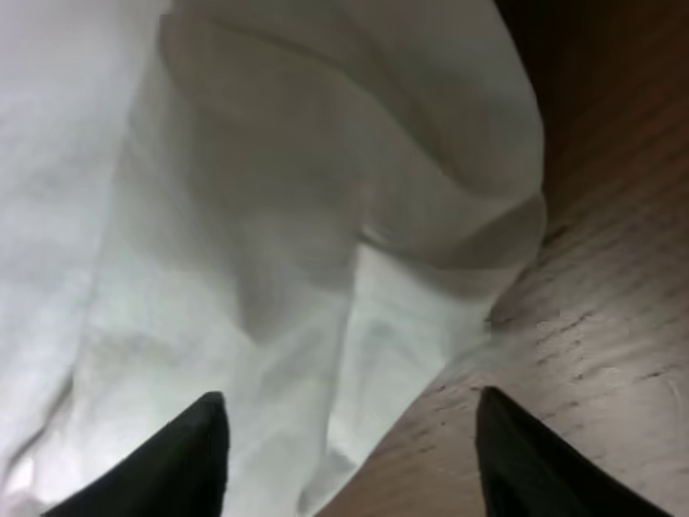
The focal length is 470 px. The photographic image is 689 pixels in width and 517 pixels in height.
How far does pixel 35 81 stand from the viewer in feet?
0.35

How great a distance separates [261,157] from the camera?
3.98 inches

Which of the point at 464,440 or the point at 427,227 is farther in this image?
the point at 464,440

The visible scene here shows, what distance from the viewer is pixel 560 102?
83 mm

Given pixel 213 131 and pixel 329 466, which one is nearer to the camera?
pixel 213 131

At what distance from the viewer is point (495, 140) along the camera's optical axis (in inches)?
3.47

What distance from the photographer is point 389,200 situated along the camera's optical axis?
98mm

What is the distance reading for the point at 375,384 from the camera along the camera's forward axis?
0.12 metres

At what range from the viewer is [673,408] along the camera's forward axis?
10.5cm

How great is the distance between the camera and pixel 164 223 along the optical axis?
0.12 metres

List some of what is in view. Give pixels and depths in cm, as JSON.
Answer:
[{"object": "hem", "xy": [526, 237], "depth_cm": 9.5}]

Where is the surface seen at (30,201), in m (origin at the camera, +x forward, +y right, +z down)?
(0.125, -0.084, -0.015)

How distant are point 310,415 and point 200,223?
0.06m

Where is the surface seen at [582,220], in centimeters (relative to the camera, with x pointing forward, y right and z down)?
(9.1, 4.7, -0.8)

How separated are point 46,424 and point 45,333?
0.04 metres

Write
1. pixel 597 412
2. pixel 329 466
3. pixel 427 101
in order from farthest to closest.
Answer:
pixel 329 466
pixel 597 412
pixel 427 101

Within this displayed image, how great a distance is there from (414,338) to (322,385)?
0.097 feet

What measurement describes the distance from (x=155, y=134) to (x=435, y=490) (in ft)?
0.40
